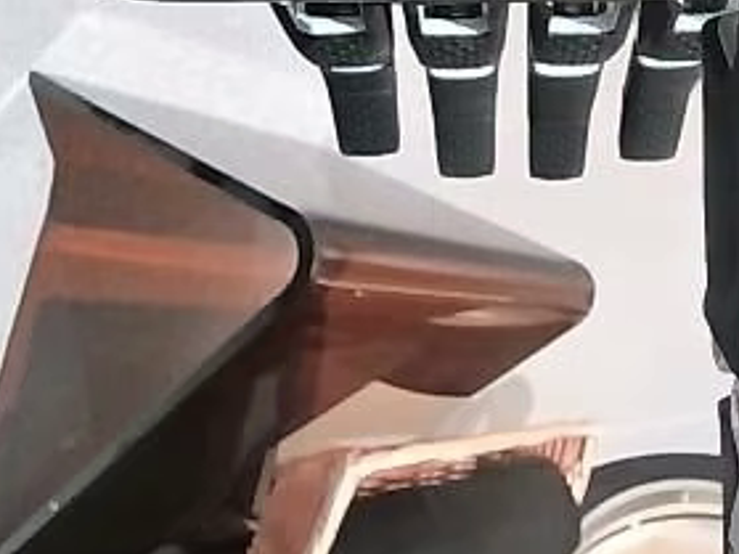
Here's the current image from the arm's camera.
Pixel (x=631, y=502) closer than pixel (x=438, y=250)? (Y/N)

N

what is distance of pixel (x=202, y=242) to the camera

53.1 cm

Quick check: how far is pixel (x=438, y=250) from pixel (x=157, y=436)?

19.7 cm

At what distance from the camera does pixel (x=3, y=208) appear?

71.1 cm

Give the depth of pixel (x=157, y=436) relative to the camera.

54.1 cm

